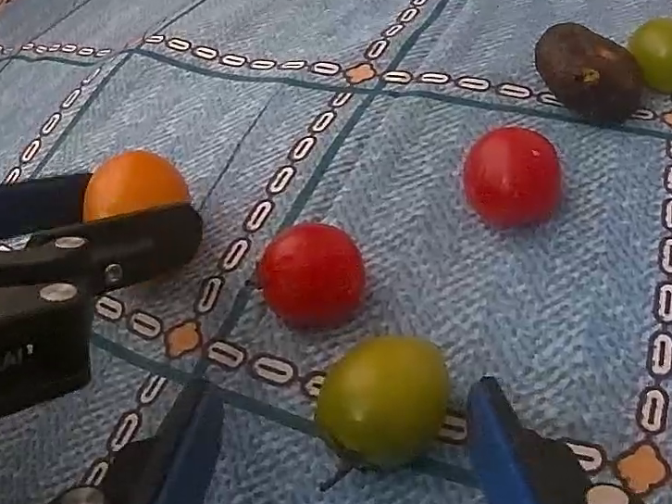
Grasp planning: width of the green fruit seen at x=384, y=399 (centimetres)? Return JSON. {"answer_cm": 2.9}
Give me the range from the camera to the orange fruit seen at x=134, y=186. In centimetres, please. Return JSON. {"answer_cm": 16.2}
Which is farther away in this picture, the green fruit seen at x=384, y=399 or the dark brown fruit seen at x=590, y=73? Return JSON. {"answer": "dark brown fruit"}
Estimate the true distance between the orange fruit seen at x=134, y=186 and the dark brown fruit seen at x=590, y=73. In centimetres, please. Return JSON. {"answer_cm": 14.7}
